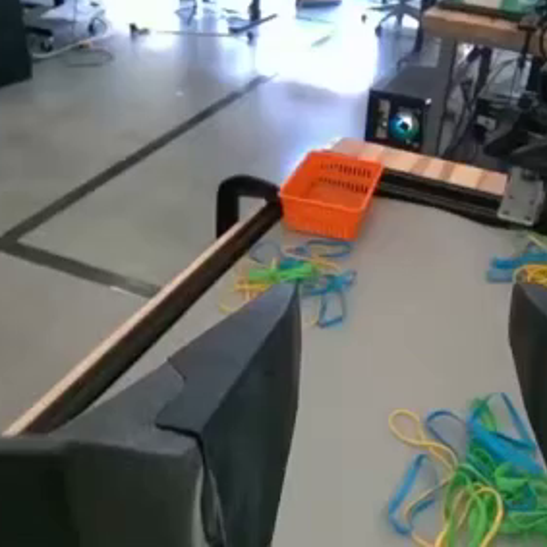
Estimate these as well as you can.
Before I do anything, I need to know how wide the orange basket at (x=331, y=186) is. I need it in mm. 122mm
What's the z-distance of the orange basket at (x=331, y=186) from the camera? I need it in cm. 92.0cm
